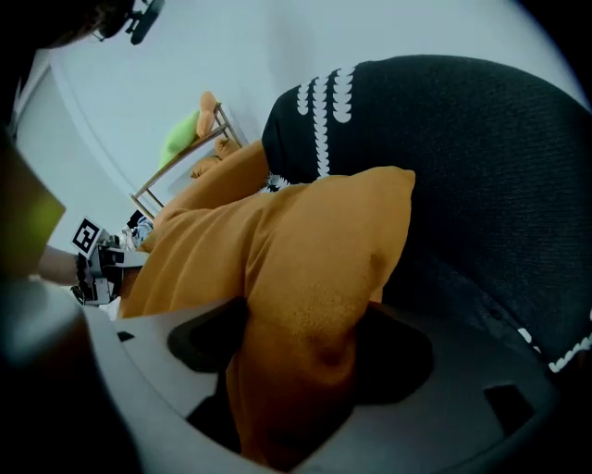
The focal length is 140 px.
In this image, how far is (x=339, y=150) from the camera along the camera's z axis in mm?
264

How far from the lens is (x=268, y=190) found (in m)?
0.498

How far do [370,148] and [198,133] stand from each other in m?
0.766

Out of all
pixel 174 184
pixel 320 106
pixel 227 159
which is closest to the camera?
pixel 320 106

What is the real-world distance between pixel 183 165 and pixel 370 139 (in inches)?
44.84

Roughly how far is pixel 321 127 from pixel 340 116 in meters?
0.063

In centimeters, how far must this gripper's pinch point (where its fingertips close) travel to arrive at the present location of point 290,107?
44.8

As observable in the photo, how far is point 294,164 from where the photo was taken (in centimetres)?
43.1

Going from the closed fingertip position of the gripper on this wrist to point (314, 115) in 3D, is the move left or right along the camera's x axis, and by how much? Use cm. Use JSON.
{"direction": "right", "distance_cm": 4.6}

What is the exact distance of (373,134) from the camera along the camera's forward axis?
0.187 meters

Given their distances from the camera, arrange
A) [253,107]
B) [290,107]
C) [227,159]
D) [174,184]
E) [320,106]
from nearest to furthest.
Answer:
[320,106]
[290,107]
[227,159]
[253,107]
[174,184]

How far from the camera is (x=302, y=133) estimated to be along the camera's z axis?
1.068 ft

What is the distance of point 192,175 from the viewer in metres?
0.593

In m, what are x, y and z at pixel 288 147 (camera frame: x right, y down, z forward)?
(-0.031, -0.282, 0.411)

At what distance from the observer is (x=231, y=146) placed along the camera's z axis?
0.582 m

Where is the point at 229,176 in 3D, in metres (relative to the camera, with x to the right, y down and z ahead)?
(-0.234, -0.201, 0.435)

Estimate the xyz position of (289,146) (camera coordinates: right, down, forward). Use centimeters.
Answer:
(-2.5, -27.9, 40.1)

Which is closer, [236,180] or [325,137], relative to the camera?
[325,137]

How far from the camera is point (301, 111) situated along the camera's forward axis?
0.938ft

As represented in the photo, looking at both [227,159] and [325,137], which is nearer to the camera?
[325,137]

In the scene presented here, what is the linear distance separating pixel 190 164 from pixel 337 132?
1.050m

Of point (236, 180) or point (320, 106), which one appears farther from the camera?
point (236, 180)

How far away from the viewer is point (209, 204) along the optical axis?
1.452 feet

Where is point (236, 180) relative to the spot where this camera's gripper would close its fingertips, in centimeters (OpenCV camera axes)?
(-20.9, -24.5, 34.4)

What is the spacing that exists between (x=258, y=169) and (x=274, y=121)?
0.178 meters

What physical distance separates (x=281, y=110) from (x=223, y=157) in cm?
40.6
